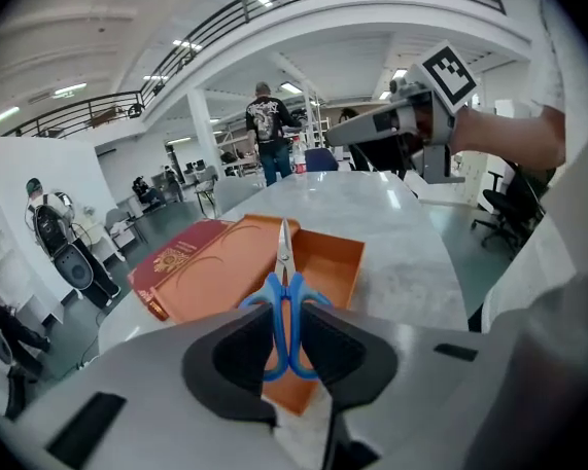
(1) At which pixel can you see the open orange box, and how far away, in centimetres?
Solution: (319,264), 29 cm
